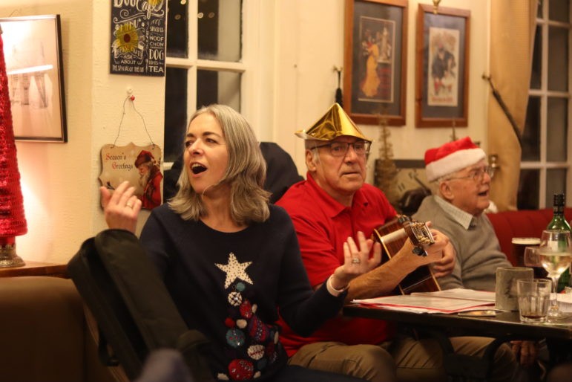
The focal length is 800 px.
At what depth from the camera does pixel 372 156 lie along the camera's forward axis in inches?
177

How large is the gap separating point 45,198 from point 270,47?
1.40 m

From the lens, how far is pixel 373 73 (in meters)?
4.45

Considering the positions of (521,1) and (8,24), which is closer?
(8,24)

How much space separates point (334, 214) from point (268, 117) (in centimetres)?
90

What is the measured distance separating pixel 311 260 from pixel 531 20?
290 cm

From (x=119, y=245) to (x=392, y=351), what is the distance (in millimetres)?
1454

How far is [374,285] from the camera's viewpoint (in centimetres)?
292

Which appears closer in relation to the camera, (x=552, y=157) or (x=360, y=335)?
(x=360, y=335)

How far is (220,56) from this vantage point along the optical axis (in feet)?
12.3

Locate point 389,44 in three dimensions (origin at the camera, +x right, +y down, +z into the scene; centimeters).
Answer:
(59, -83, 455)

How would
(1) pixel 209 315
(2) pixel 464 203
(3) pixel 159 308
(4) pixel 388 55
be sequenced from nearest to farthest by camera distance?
(3) pixel 159 308, (1) pixel 209 315, (2) pixel 464 203, (4) pixel 388 55

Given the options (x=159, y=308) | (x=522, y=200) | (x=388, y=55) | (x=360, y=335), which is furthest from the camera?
(x=522, y=200)

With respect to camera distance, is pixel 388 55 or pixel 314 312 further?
pixel 388 55

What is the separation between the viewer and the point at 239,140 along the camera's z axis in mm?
2691

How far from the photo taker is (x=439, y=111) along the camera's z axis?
4875mm

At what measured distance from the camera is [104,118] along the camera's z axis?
9.45 feet

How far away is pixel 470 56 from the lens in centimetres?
509

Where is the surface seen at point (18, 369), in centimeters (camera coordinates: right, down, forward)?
(-76, 50, 225)

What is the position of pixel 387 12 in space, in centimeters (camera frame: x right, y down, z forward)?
(57, -101, 451)

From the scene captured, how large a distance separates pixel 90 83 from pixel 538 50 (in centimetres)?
378

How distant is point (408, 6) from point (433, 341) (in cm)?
223

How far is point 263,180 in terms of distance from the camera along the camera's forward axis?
9.14 ft
